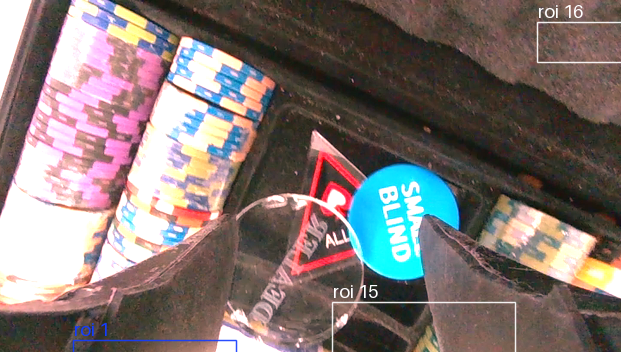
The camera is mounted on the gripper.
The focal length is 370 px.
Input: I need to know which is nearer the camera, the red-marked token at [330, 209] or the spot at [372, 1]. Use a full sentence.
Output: Depth-wise, of the red-marked token at [330, 209] and the spot at [372, 1], the nearer is the spot at [372, 1].
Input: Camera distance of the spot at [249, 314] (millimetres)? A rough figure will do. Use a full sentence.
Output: In this image, the depth of the spot at [249, 314] is roughly 160 mm.
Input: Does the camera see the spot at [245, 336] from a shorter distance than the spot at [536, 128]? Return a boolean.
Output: false
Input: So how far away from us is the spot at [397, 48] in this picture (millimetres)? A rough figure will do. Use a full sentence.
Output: The spot at [397, 48] lies at roughly 135 mm from the camera.
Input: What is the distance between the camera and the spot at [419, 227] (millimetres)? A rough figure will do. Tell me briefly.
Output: The depth at the spot at [419, 227] is 146 mm.
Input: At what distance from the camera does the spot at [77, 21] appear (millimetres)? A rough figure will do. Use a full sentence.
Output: From the lens, the spot at [77, 21] is about 138 mm away.
